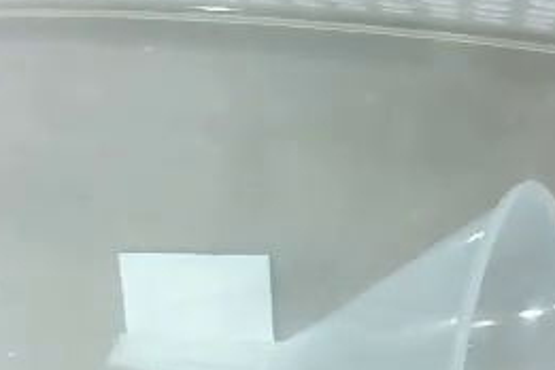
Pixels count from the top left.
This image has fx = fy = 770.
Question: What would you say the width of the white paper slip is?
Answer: About 1.1 inches.

